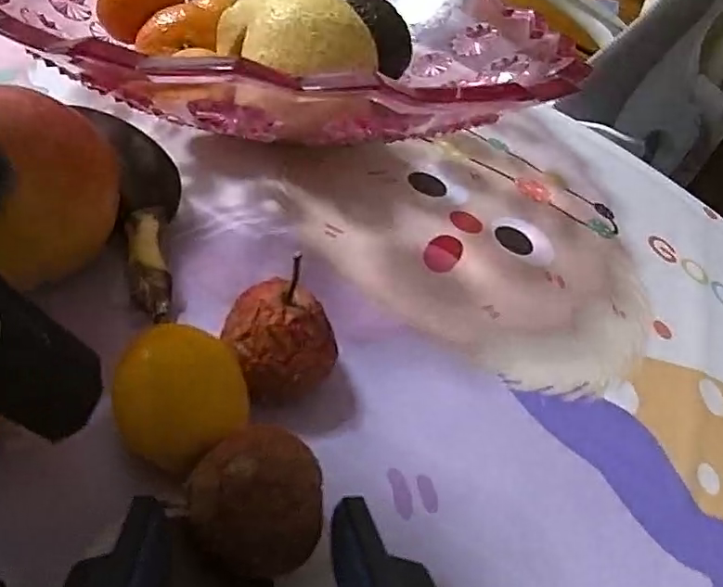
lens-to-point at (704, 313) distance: 24.6 cm
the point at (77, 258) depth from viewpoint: 14.5 cm
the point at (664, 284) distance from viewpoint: 25.1 cm
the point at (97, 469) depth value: 12.3 cm
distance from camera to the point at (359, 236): 21.1 cm
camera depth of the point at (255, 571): 10.4 cm
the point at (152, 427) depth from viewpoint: 11.3 cm
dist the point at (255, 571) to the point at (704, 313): 24.6 cm
